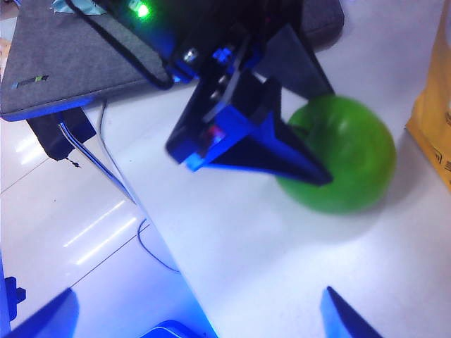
the green apple at column 344, row 165 left/right from fingers (centimetres; use signs: + is left) = -7.9
lateral gap to the yellow paper bag at column 433, row 134 (centimetres; positive means left) = -14.1
gap fingertips the grey padded case at column 70, row 55 (centimetres) = 38.9
